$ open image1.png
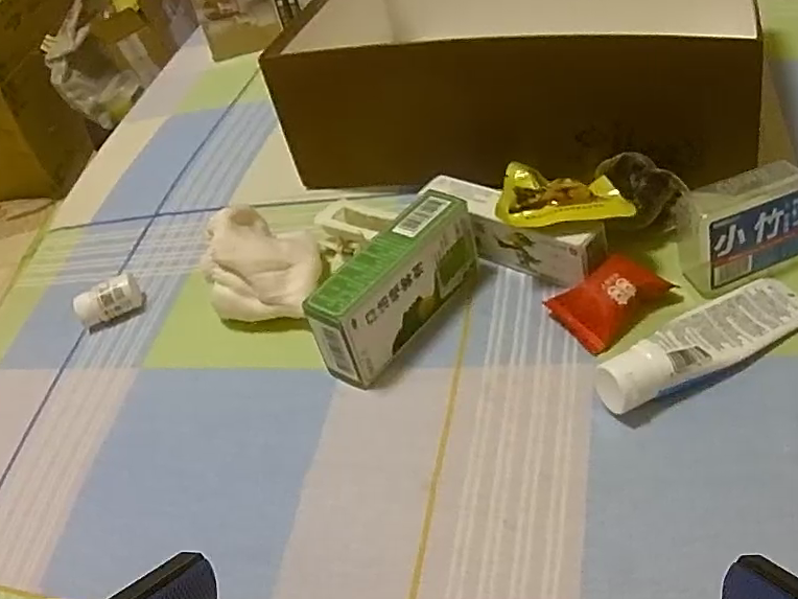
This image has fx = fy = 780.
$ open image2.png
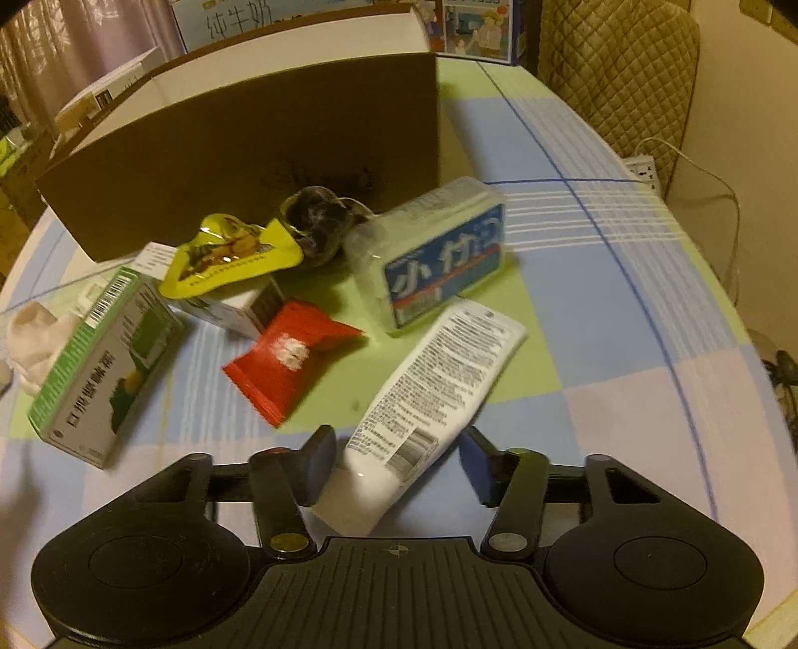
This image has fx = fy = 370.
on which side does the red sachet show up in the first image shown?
right
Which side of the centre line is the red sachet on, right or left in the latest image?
left
